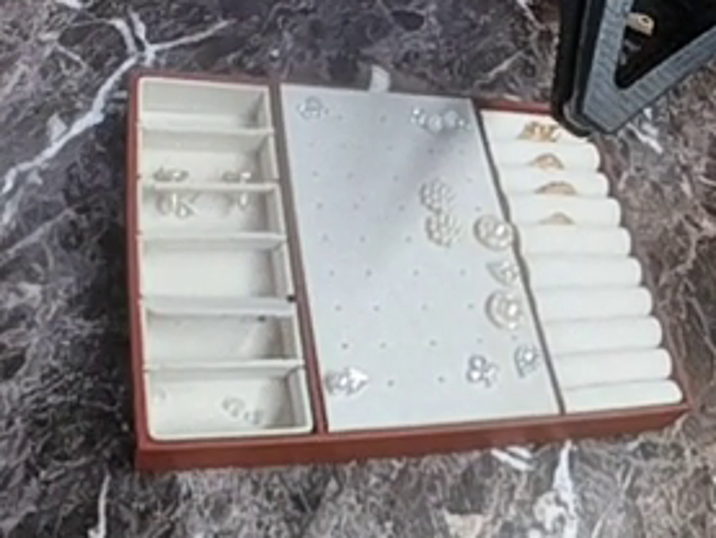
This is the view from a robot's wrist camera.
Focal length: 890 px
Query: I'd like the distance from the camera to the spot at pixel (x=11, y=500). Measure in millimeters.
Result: 269
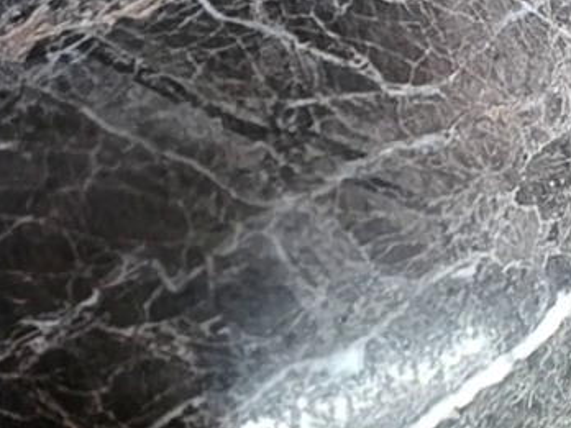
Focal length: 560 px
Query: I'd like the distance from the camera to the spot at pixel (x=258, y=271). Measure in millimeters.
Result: 98
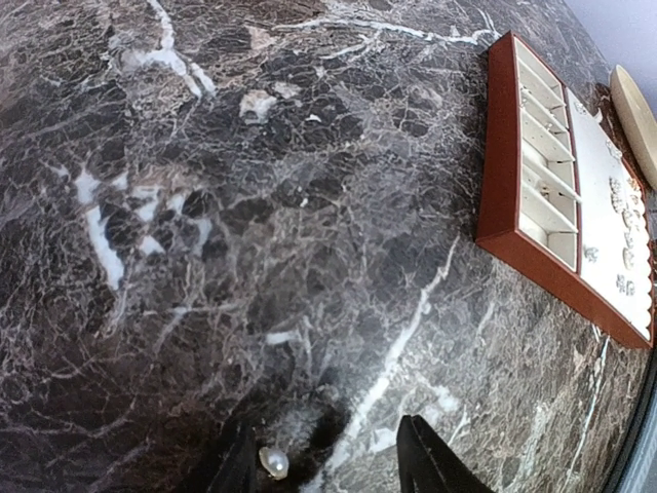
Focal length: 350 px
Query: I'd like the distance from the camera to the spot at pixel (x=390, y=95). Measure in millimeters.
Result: 149
